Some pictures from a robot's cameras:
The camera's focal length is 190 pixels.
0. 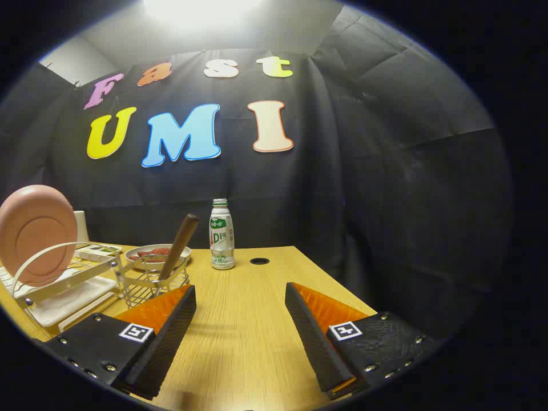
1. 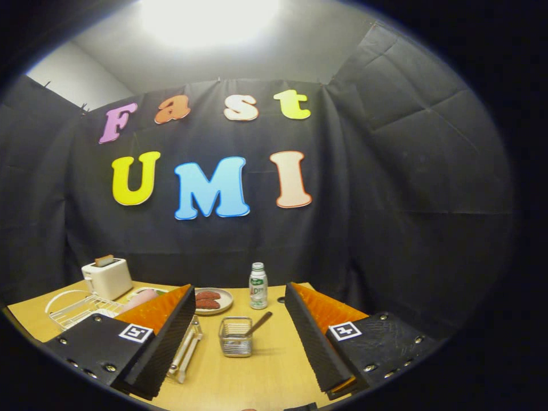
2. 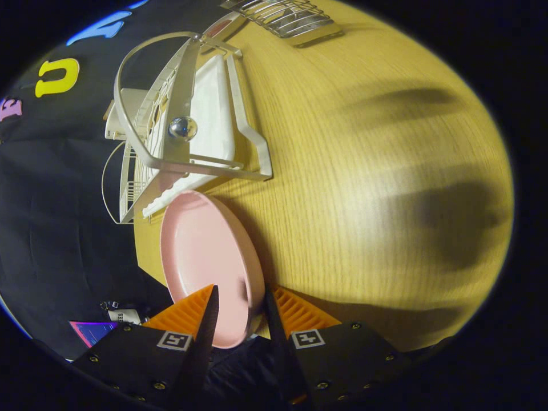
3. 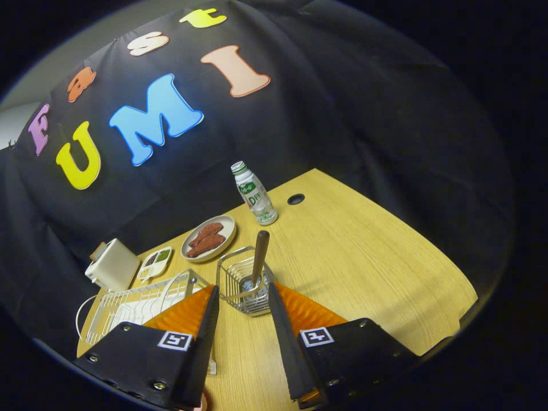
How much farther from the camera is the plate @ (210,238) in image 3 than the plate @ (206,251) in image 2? 34.6 cm
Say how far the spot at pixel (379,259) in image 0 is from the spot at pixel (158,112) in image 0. Roughly 118.4 cm
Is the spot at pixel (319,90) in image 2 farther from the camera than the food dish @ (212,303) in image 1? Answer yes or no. No
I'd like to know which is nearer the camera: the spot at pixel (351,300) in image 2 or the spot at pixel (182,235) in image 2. The spot at pixel (351,300) in image 2
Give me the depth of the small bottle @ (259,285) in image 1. Roughly 54.6 cm
